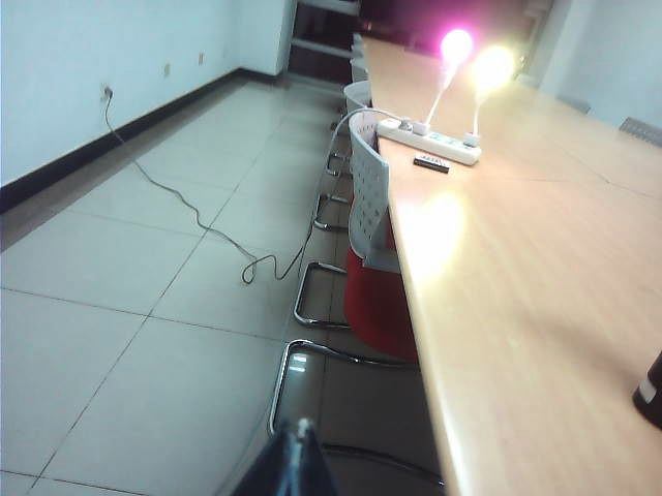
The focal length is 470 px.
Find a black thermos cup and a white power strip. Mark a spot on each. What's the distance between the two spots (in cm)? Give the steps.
Black thermos cup: at (647, 397), depth ≈ 44.2 cm
White power strip: at (442, 145), depth ≈ 120.4 cm
Offset in the image plane ≈ 41.0 cm
Depth offset = 120.4 − 44.2 = 76.2 cm
Straight-line distance = √(offset in the image plane² + depth offset²) = √(41.0² + 76.2²) = 86.5 cm
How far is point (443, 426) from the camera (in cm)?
38.3
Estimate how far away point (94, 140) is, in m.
2.594
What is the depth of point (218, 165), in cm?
295.6
